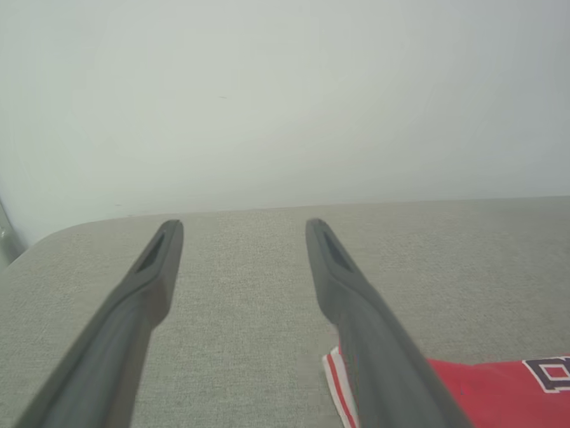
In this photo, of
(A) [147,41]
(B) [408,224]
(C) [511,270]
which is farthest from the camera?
(A) [147,41]

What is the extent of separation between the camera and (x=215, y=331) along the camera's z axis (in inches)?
11.03

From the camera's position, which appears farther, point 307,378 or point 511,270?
point 511,270

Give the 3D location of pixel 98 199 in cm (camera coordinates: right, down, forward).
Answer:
(-43.7, -3.5, 69.7)

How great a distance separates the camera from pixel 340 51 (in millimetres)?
592

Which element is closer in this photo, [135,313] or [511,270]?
[135,313]

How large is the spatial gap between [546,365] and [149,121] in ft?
2.232

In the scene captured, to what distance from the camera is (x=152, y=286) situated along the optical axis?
7.6cm

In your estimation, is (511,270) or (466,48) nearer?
(511,270)

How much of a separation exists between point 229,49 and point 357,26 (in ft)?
0.786

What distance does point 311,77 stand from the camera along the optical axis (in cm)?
60.8

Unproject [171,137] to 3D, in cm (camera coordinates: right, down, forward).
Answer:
(-23.8, -16.3, 63.9)

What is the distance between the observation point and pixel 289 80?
60.8cm

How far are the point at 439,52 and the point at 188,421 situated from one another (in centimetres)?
70.4

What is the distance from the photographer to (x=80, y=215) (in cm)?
71.2

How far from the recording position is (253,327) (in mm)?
285

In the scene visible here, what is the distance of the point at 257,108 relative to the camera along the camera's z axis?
0.626 m

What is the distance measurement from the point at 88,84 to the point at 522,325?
0.751 meters

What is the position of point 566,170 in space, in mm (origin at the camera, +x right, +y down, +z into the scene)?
(652, -101, 755)

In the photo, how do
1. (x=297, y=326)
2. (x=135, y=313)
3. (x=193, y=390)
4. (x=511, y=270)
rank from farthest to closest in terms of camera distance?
1. (x=511, y=270)
2. (x=297, y=326)
3. (x=193, y=390)
4. (x=135, y=313)

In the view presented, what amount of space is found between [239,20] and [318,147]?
289mm

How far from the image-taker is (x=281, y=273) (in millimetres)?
352

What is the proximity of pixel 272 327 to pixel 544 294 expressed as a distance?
0.270 meters
